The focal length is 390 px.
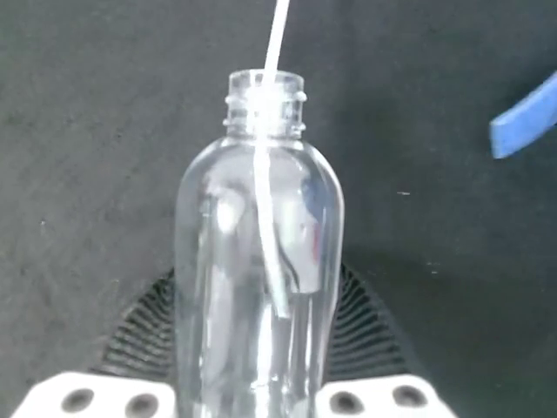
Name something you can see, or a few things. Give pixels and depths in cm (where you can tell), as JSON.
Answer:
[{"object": "thin tube", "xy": [277, 52], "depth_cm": 12.9}, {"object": "clear uncapped bottle", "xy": [218, 252]}, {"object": "black table", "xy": [88, 104], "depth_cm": 13.5}]

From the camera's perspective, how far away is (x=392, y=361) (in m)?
0.086

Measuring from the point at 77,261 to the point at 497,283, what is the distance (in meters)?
0.138

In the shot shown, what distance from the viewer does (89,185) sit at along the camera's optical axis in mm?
136

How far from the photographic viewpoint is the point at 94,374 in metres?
0.080

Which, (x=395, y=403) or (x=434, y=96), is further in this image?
(x=434, y=96)

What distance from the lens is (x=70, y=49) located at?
0.135 m

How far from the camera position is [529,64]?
0.405 ft

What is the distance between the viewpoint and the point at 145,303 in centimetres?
10.2

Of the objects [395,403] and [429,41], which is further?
[429,41]

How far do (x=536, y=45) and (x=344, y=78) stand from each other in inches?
2.37

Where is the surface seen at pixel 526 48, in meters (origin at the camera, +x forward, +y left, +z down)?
(0.123, -0.079, -0.049)

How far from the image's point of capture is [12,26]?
0.138 metres

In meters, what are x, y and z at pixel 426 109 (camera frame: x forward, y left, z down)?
(0.125, -0.048, -0.030)

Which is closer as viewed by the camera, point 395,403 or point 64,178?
point 395,403

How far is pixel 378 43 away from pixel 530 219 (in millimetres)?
73

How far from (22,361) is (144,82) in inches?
4.26

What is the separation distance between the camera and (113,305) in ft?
0.448
